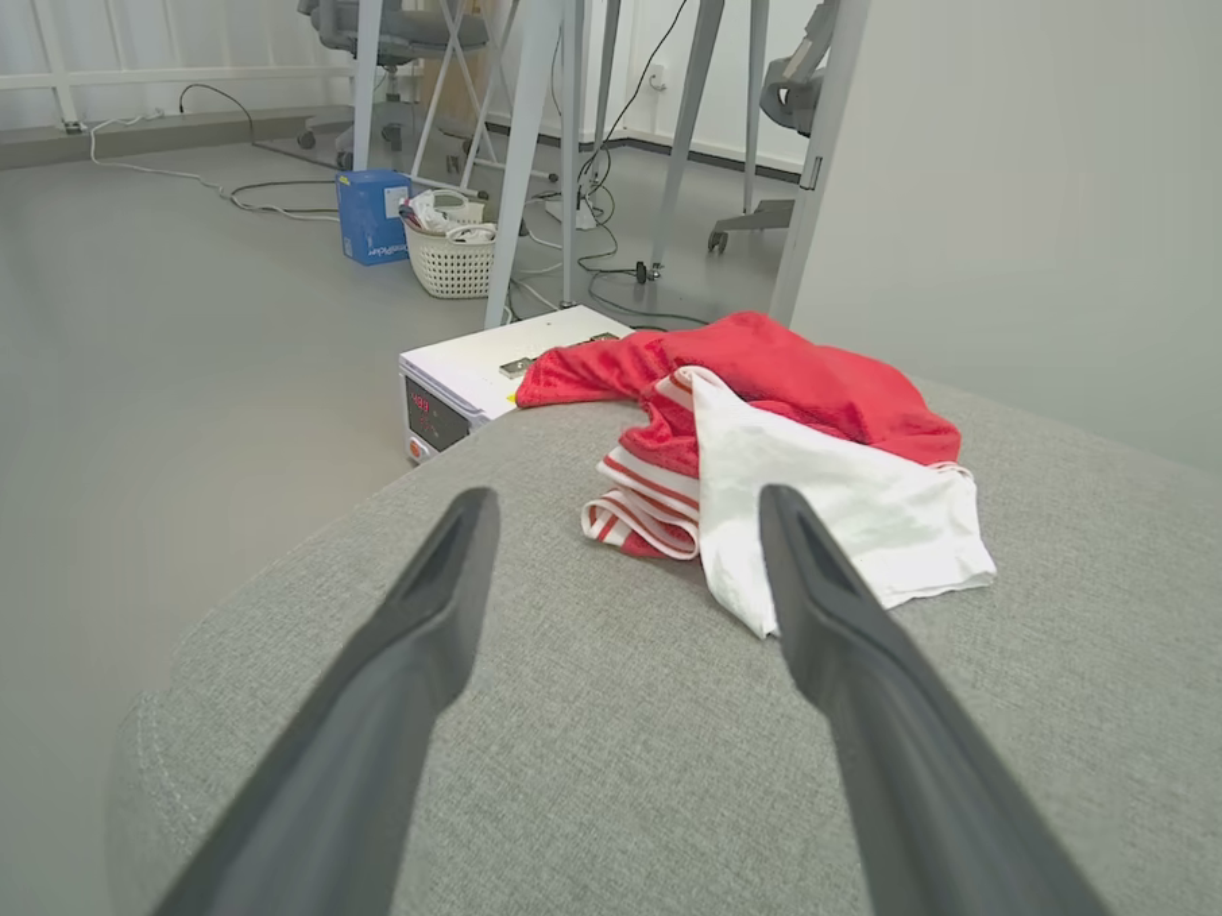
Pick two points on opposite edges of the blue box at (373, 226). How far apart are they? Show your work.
True span ≈ 21.5 cm
Edges: (373, 169), (373, 263)
Span in pixels = 263 - 169 = 94 px
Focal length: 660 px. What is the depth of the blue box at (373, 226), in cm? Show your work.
Depth = focal length × true span / span in pixels = 660 × 21.5 / 94 = 151.0 cm
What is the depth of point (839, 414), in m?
0.325
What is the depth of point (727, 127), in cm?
280.6
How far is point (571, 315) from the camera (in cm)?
103.1
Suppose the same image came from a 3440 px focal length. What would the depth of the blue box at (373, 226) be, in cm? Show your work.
Depth = focal length × true span / span in pixels = 3440 × 21.5 / 94 = 786.8 cm
